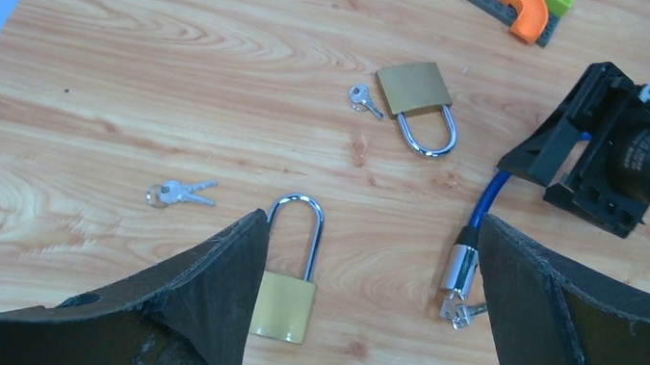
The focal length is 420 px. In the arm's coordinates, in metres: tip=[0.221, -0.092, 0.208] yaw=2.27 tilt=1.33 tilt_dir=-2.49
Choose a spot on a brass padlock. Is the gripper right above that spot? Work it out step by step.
Brass padlock: pixel (285, 299)
Where the gripper would land: (318, 301)
Offset right in the picture: about -0.025 m
Offset up in the picture: about -0.002 m
Picture right, in the arm's axes = (cos(yaw), sin(yaw)) = (cos(2.27), sin(2.27)) = (-0.644, 0.765)
Picture up, in the arm's axes = (-sin(yaw), cos(yaw)) = (-0.765, -0.644)
Move = offset right * picture right + offset up * picture up = -0.025 * (-0.644, 0.765) + (-0.002) * (-0.765, -0.644) = (0.018, -0.018) m
Target = tip + move = (0.221, -0.092) + (0.018, -0.018) = (0.239, -0.110) m
Distance to move = sqrt(0.018^2 + (-0.018)^2) = 0.025 m
Lined up (within 0.02 m)? 0.025 >= 0.02, so no
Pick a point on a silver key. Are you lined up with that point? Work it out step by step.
Silver key: pixel (358, 92)
Where the gripper would land: (318, 301)
Offset right in the picture: about 0.026 m
Offset up in the picture: about 0.197 m
Picture right, in the arm's axes = (cos(yaw), sin(yaw)) = (cos(2.27), sin(2.27)) = (-0.644, 0.765)
Picture up, in the arm's axes = (-sin(yaw), cos(yaw)) = (-0.765, -0.644)
Move = offset right * picture right + offset up * picture up = 0.026 * (-0.644, 0.765) + 0.197 * (-0.765, -0.644) = (-0.167, -0.107) m
Target = tip + move = (0.221, -0.092) + (-0.167, -0.107) = (0.054, -0.199) m
Distance to move = sqrt((-0.167)^2 + (-0.107)^2) = 0.198 m
Lined up (within 0.02 m)? 0.198 >= 0.02, so no
